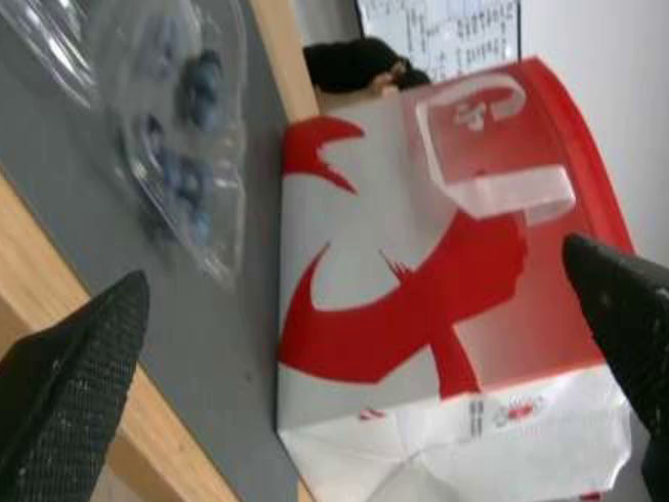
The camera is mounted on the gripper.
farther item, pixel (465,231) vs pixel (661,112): Pixel (661,112)
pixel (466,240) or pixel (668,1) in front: Pixel (466,240)
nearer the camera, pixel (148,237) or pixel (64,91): Pixel (64,91)
